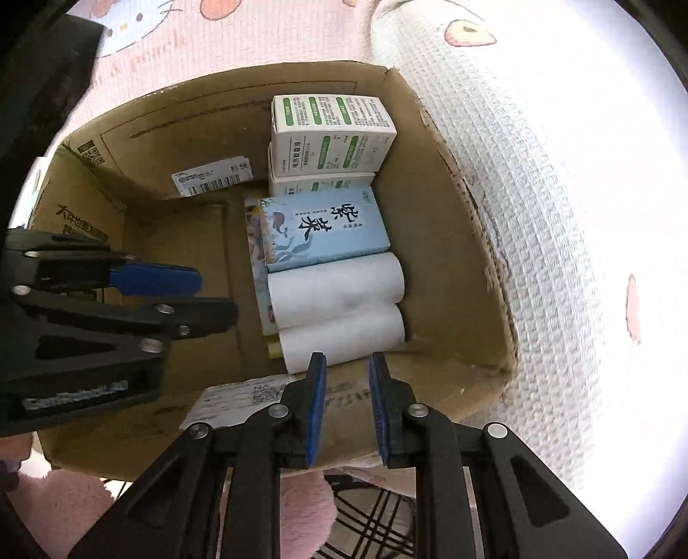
Question: Can you see whether the surface at (388,402) or the surface at (261,361) is farther from the camera?
Answer: Probably the surface at (261,361).

Question: Does the surface at (230,368) fall at a range of less than 10 centimetres from the camera?
Answer: No

Question: Report the depth value at the surface at (209,241). Report lengths in cm.
Answer: 24.8 centimetres.

Question: hey which is further back, the surface at (204,352) or the surface at (386,390)
Answer: The surface at (204,352) is more distant.

Question: How far off is the surface at (171,253) from whoever took this picture (cm)?
Answer: It's 23.8 centimetres away.

